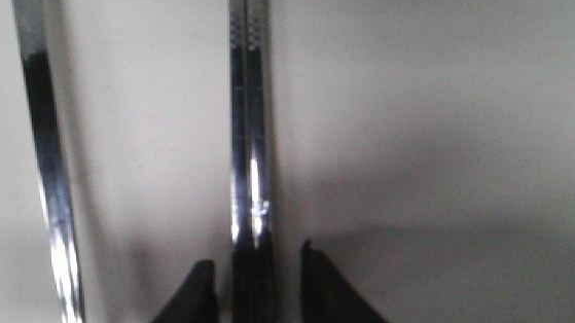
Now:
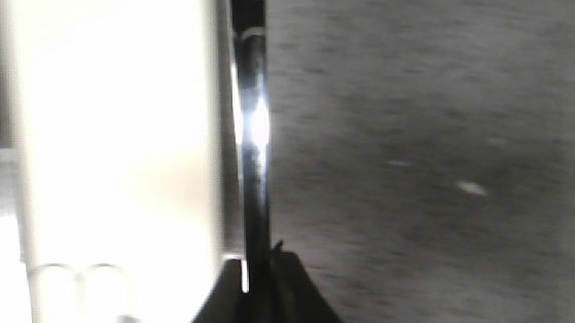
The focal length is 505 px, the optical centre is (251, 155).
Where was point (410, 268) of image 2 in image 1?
out of view
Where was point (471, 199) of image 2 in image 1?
out of view
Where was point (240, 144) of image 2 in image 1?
moved
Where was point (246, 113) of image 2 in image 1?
moved
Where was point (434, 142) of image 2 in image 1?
out of view
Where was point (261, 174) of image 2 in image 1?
moved
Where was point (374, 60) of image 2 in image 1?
out of view
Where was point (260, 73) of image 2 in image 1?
moved
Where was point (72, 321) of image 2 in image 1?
out of view
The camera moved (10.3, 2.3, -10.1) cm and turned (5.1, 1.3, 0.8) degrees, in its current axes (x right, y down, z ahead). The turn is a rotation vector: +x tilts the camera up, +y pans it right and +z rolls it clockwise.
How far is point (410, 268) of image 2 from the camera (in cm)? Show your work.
Same point in image 1: out of view, so can't triangulate
Estimated depth ≈ 21.4 cm
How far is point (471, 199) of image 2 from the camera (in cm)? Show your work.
Same point in image 1: out of view, so can't triangulate
Estimated depth ≈ 21.2 cm
